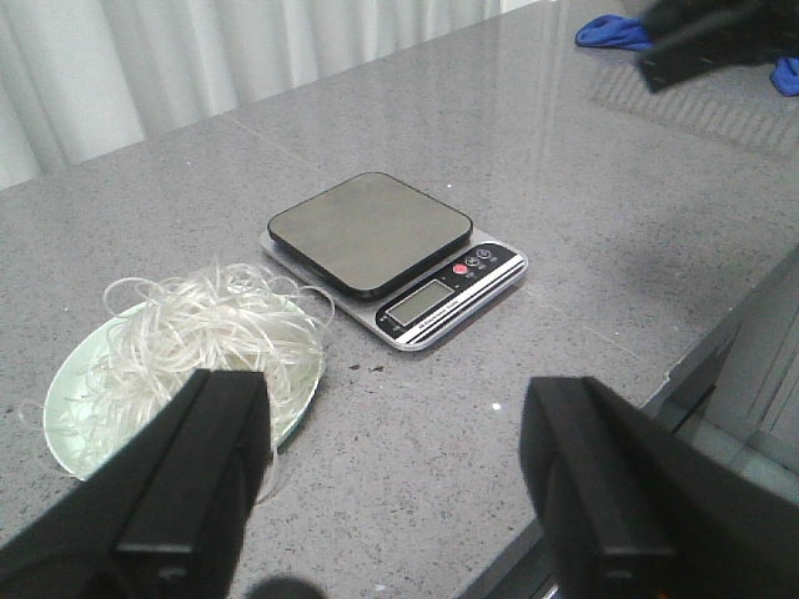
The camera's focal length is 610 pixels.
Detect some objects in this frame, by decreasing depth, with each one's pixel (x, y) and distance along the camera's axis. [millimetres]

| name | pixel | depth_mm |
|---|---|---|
| blue cloth | [609, 30] | 944 |
| digital kitchen scale | [405, 263] | 483 |
| light green plate | [70, 379] | 428 |
| white string pile | [242, 317] | 377 |

